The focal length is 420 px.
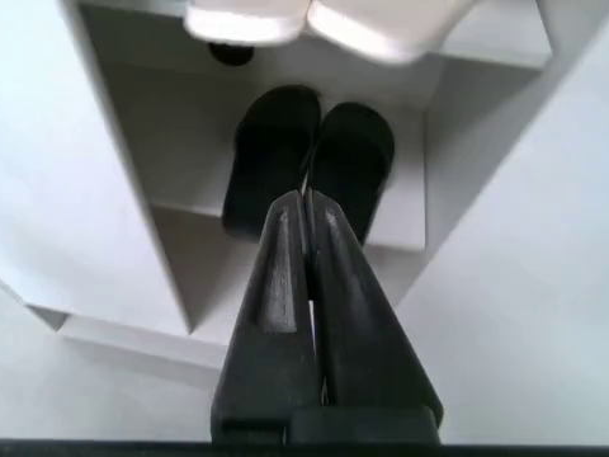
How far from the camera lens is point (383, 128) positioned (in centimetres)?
43.0

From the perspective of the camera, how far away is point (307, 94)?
457mm

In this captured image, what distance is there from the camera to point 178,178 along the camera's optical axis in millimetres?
434

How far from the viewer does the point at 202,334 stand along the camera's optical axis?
571 millimetres

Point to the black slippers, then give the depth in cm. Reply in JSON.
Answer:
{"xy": [275, 140], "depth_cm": 42.5}

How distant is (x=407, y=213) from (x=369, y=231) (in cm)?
4.5

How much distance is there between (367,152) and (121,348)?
1.725 feet

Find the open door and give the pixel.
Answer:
[581, 254]

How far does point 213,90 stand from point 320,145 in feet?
0.526

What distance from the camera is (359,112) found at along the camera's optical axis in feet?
1.438

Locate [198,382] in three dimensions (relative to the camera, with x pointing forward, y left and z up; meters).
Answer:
(0.657, 0.173, -0.250)

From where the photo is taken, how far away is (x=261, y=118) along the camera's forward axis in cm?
43.1

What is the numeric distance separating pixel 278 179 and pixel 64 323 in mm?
506

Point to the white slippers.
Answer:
(379,26)

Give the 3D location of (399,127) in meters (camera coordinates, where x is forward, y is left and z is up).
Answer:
(0.474, -0.105, 0.114)

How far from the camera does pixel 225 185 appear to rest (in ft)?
1.411

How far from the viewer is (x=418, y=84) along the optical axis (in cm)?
45.8
